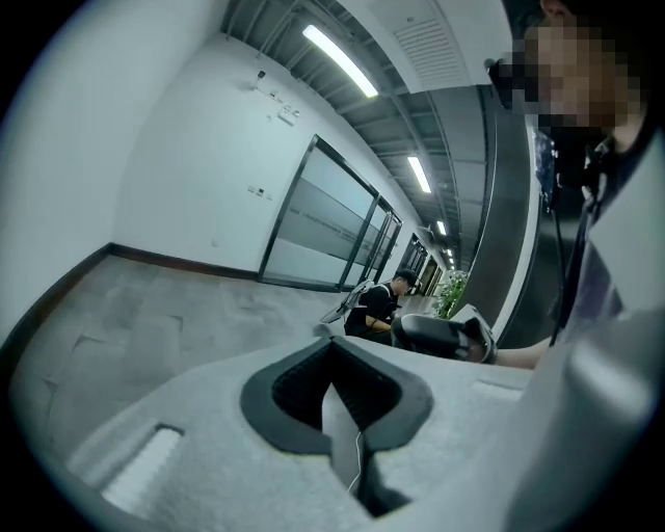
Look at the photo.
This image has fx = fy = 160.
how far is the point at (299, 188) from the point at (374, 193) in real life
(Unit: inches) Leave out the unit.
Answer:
77.5
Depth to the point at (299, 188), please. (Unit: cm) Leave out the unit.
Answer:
246.2
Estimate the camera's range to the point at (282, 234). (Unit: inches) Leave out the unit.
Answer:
100.3
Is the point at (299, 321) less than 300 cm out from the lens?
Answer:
yes
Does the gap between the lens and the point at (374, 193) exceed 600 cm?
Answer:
no
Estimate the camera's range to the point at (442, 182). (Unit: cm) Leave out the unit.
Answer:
298.4
